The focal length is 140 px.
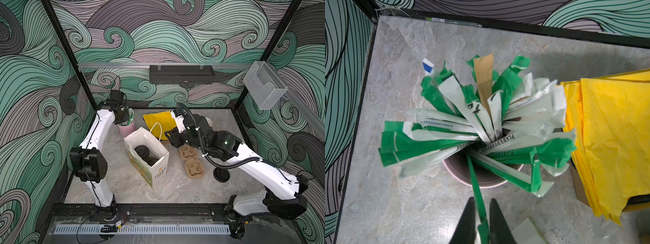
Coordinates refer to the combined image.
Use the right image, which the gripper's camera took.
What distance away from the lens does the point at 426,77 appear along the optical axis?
10.1 centimetres

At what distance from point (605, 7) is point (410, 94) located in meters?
0.47

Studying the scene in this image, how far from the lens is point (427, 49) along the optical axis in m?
0.33

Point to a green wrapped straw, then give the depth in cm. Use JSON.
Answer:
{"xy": [474, 180], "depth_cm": 11.7}

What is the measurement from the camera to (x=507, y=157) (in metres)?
0.15

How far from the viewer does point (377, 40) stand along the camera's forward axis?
1.060 feet

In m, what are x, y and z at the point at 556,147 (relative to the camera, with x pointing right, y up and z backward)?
(0.051, -0.017, -0.102)

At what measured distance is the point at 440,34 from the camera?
1.094ft

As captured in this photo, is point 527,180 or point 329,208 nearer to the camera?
point 527,180

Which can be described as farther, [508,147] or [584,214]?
[584,214]

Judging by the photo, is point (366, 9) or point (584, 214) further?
point (366, 9)

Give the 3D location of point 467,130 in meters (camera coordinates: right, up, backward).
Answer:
(-0.024, -0.009, -0.156)

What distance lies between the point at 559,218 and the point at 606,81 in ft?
0.89

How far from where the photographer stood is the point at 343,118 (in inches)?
12.47

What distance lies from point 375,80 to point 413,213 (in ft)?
0.98

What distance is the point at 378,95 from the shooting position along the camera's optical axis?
30.9 centimetres

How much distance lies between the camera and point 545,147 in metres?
0.11

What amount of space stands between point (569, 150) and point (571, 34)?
1.277 ft
